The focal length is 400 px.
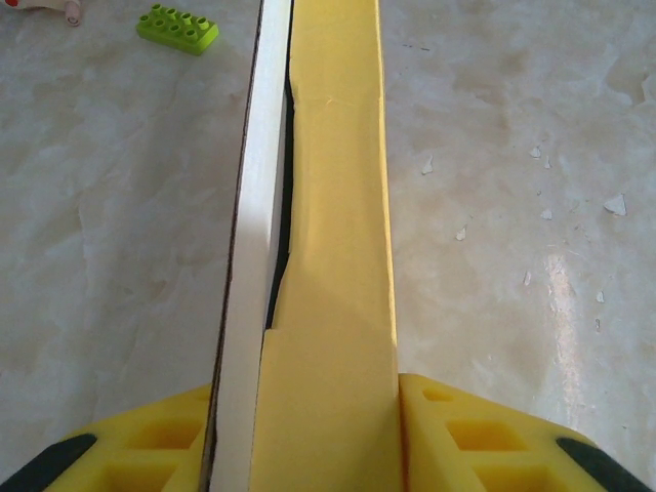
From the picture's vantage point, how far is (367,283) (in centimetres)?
9.0

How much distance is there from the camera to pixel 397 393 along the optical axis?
8.2 cm

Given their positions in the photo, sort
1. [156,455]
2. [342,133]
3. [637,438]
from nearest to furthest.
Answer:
[156,455] < [342,133] < [637,438]

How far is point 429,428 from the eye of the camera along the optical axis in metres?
0.068

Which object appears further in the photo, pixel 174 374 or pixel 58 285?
pixel 58 285

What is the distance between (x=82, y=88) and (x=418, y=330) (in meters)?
0.317

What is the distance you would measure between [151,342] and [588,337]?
239 millimetres

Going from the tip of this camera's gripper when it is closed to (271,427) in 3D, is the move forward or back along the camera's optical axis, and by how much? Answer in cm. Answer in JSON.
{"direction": "back", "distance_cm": 1.7}

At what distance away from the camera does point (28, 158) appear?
29.3 centimetres

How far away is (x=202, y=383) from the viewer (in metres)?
0.216

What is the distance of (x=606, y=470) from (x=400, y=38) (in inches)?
13.12

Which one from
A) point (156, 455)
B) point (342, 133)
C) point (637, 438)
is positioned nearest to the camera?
point (156, 455)

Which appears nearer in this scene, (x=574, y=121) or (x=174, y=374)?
(x=174, y=374)

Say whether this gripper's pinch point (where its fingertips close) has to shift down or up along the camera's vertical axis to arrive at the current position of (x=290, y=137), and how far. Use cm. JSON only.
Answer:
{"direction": "up", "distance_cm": 6.4}

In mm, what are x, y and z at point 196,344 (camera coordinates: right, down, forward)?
(-70, 53, 225)

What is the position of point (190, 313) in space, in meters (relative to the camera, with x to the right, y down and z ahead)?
(-0.076, 0.037, 0.233)

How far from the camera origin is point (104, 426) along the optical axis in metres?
0.067

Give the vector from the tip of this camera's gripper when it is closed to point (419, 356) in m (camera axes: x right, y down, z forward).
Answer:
(0.052, 0.022, 0.120)

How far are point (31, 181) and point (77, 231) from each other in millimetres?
62

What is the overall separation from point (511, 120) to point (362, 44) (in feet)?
0.646

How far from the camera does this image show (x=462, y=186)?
0.846ft

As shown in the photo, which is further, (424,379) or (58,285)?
(58,285)

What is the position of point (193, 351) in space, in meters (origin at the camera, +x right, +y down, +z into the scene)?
(-0.071, 0.056, 0.223)

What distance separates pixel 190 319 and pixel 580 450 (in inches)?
8.12

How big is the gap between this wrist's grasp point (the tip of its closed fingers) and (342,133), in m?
0.067

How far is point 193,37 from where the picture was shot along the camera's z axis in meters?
0.320

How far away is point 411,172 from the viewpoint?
265mm
